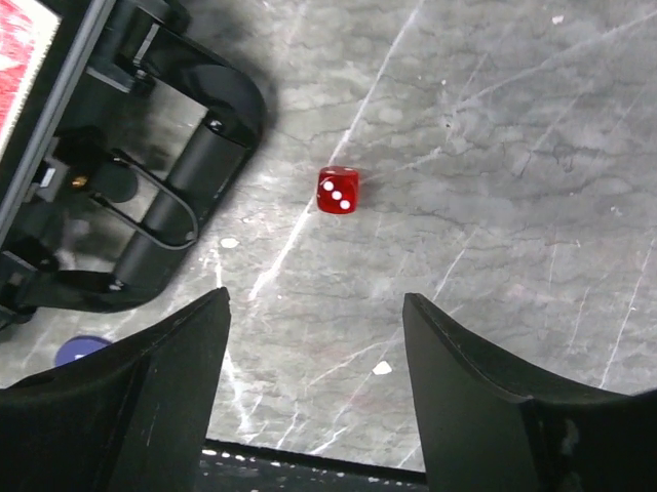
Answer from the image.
Measure the width of the red dice at <340, 178> from the image.
0.018 m.
